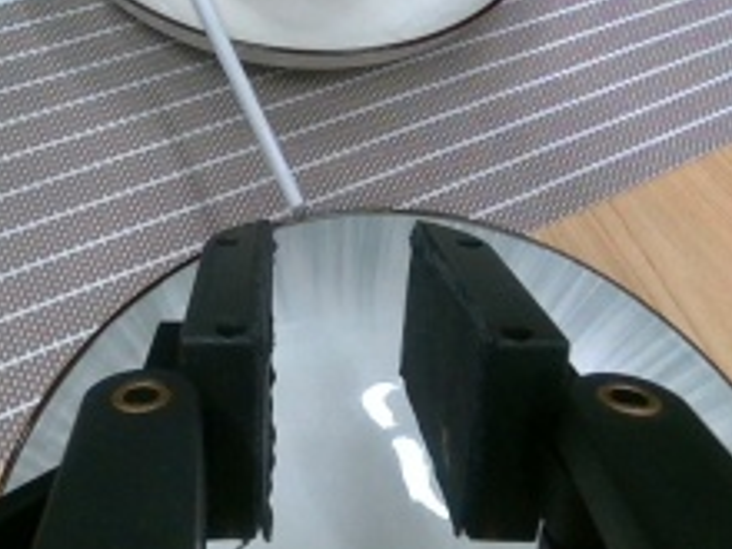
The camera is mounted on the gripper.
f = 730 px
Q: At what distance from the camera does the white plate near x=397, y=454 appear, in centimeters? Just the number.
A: 18.4
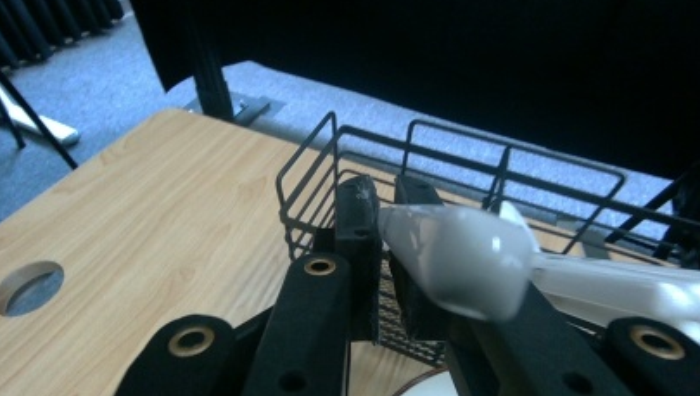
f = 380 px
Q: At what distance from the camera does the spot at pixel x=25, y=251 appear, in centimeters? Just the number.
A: 32.0
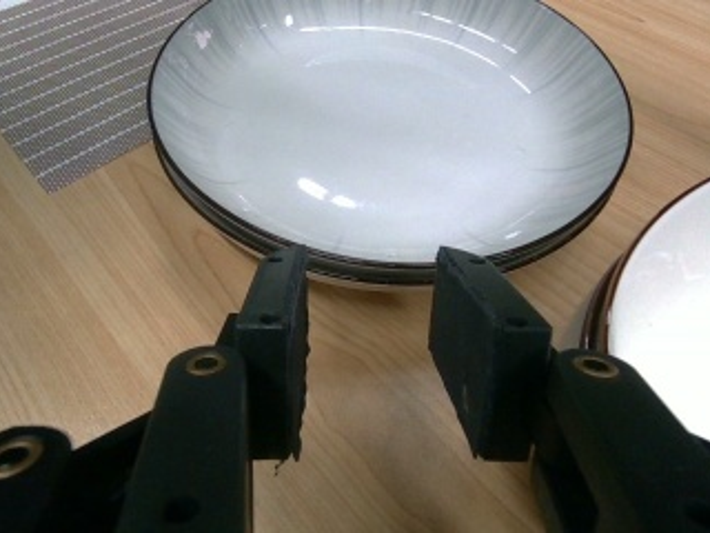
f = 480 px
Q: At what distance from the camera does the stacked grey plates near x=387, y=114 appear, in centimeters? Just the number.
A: 21.5
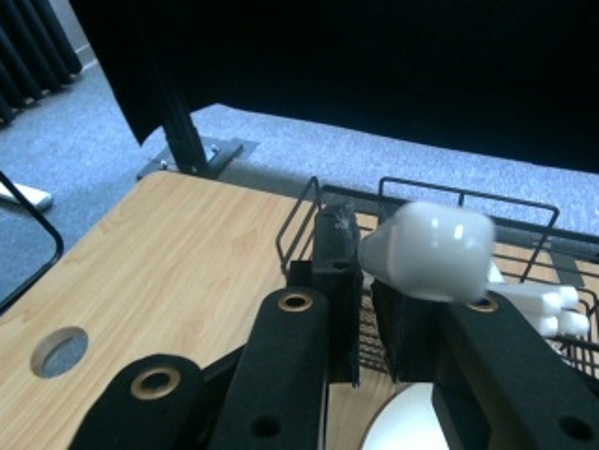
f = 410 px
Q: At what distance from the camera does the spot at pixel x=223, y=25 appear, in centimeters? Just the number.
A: 128.4
